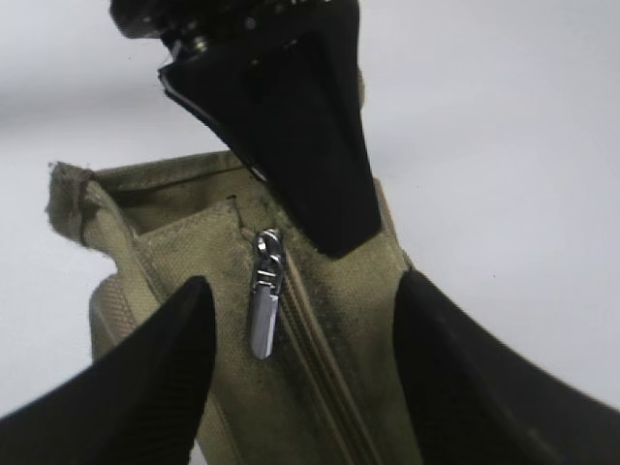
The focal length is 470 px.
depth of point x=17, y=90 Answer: 34.0 cm or so.
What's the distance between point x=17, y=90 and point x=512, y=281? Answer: Roughly 37.9 cm in a straight line.
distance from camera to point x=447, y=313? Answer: Depth: 9.6 cm.
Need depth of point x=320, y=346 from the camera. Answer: It's about 13.6 cm away.
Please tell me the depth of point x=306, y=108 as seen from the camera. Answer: The camera is 11.8 cm from point x=306, y=108.
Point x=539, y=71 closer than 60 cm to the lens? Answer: yes
